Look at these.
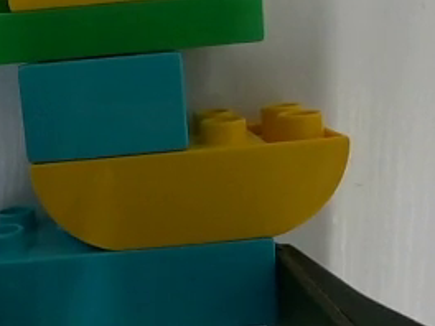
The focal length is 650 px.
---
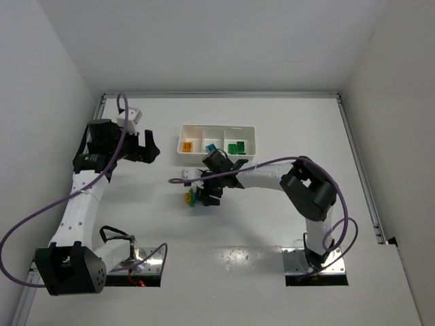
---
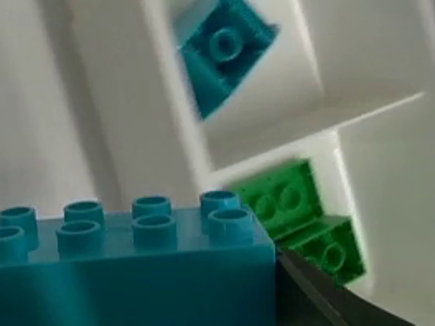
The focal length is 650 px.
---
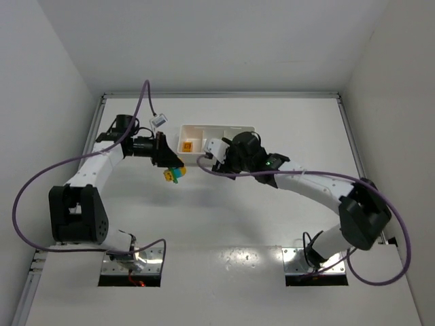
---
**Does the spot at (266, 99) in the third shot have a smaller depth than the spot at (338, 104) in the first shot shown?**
No

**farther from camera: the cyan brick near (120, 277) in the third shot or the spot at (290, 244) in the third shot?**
spot at (290, 244) in the third shot

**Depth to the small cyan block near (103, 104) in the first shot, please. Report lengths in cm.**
12.0

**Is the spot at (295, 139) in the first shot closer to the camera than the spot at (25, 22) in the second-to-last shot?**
Yes

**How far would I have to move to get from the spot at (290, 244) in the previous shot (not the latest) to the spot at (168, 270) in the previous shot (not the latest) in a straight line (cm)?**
19.8

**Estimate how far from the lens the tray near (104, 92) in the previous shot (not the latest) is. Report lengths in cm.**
27.1

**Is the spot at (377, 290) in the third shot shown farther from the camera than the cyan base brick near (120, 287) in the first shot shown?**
Yes

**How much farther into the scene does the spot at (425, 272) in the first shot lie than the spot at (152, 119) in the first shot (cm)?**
4.8

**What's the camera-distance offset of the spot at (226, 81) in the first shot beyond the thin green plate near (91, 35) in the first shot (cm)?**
3.6

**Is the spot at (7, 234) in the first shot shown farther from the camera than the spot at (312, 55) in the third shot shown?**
No

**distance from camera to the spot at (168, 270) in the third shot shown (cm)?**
12.5

